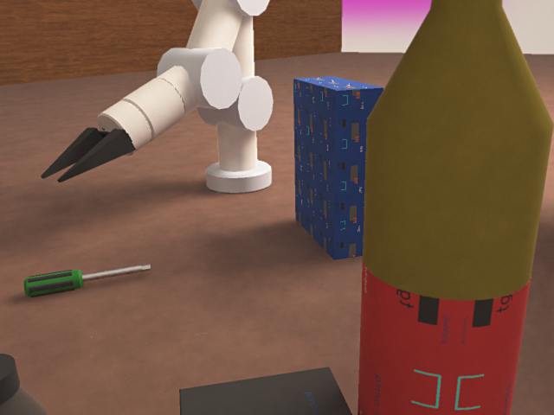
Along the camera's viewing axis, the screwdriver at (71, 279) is 581 millimetres out.
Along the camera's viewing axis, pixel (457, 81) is 224 millimetres out.
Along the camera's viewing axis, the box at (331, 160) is 614 millimetres out.
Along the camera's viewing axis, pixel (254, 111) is 891 millimetres out.
